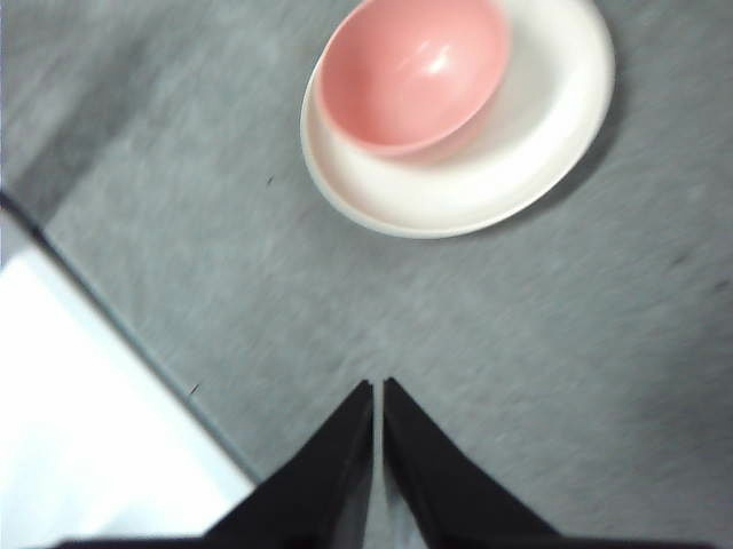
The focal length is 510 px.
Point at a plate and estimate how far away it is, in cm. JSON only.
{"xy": [535, 128], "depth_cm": 33.9}
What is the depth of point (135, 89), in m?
0.470
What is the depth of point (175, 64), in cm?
46.4
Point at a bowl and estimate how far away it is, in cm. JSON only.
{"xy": [408, 69], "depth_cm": 37.6}
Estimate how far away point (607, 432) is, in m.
0.276
